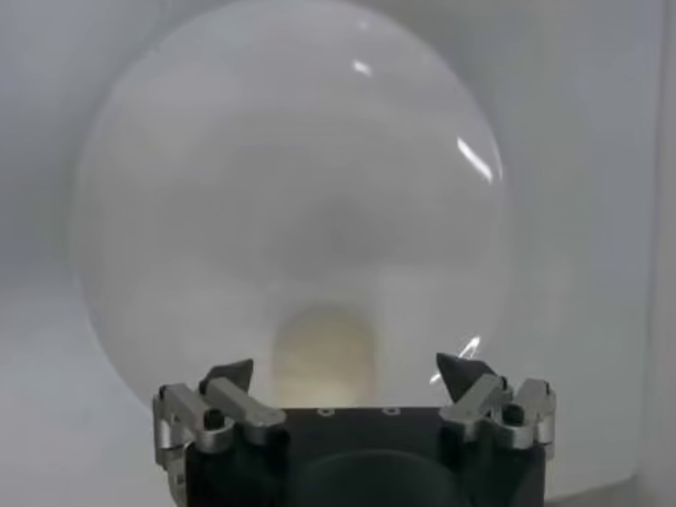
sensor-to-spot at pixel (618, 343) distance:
45.5 cm
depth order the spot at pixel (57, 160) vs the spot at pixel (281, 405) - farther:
the spot at pixel (281, 405)
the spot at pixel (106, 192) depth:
27.8 cm
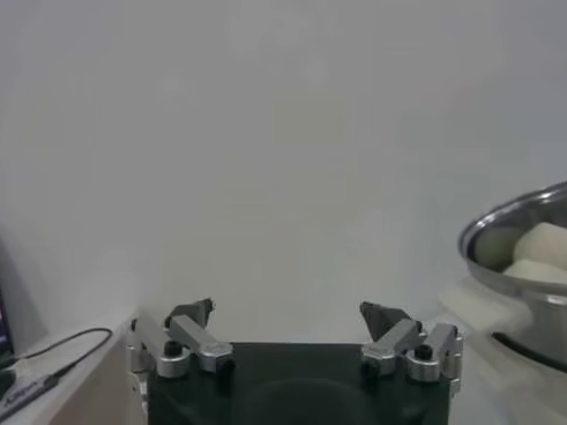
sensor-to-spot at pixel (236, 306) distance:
69.6 cm
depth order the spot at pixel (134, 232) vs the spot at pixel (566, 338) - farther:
the spot at pixel (134, 232)
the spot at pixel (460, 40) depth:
63.5 cm
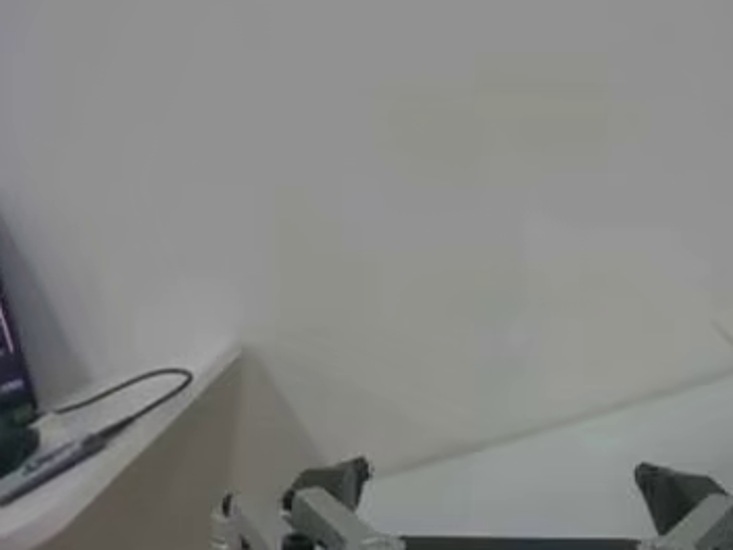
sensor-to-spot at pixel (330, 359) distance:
76.6 cm
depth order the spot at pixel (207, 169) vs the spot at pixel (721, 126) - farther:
the spot at pixel (207, 169)
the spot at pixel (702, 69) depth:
62.0 cm
